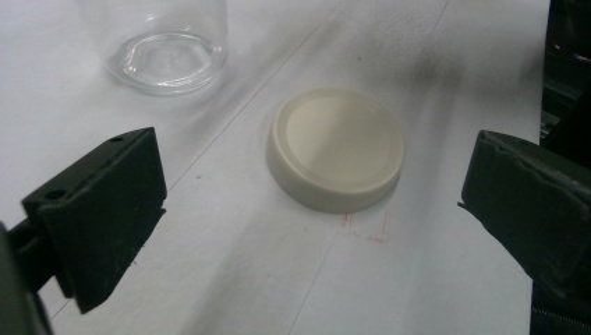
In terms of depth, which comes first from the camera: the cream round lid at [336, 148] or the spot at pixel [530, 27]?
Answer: The cream round lid at [336, 148]
